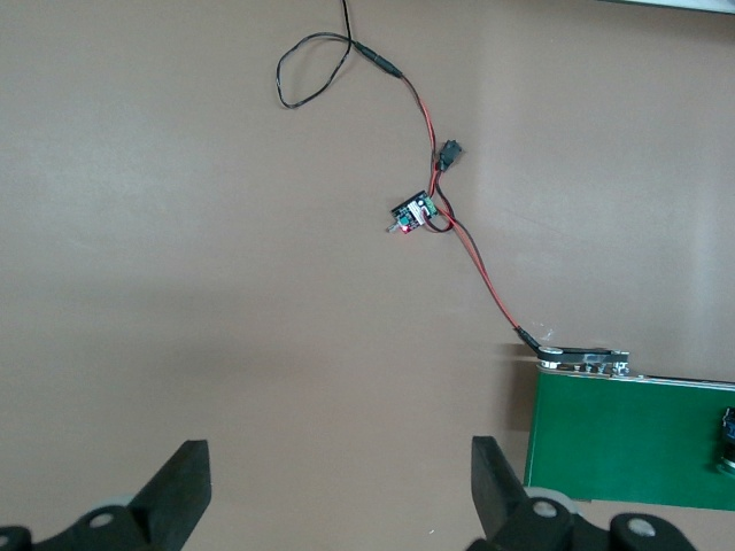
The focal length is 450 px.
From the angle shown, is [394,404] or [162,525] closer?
[162,525]

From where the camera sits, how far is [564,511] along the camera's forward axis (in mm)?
103

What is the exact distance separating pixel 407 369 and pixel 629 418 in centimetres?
27.1

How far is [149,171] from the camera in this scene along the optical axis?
0.56m

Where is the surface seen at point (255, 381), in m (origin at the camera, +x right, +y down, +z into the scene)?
(-0.152, 0.133, 0.583)

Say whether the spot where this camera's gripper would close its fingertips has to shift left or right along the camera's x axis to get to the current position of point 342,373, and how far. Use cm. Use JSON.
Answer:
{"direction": "left", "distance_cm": 2.7}

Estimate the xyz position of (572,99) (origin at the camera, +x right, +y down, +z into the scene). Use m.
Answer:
(0.254, -0.229, 0.558)

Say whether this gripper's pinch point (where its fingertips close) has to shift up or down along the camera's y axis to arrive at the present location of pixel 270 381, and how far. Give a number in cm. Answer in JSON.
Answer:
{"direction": "down", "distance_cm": 7.1}

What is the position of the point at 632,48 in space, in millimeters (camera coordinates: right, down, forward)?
(328, -291, 554)

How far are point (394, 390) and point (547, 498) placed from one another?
0.49 metres

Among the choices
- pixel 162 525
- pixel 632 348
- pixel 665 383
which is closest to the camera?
pixel 162 525

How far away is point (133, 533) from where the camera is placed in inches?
3.85

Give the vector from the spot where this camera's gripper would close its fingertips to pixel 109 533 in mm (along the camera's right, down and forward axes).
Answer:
(-48, -6, -66)

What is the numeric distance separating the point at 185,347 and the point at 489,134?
0.48 metres

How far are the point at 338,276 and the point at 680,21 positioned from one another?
0.53 metres

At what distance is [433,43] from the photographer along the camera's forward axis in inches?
21.64

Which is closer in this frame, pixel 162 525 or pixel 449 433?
pixel 162 525

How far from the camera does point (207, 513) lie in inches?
23.51

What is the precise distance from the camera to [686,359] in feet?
1.93

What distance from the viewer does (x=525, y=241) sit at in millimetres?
573

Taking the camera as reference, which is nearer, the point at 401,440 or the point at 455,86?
the point at 455,86

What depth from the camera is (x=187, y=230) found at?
566mm

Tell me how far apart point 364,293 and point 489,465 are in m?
0.45

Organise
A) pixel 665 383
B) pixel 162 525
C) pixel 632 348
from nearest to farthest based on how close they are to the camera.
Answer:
pixel 162 525 → pixel 665 383 → pixel 632 348

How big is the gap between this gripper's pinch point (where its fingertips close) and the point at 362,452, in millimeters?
461

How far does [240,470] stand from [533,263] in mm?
474

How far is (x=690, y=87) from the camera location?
0.56m
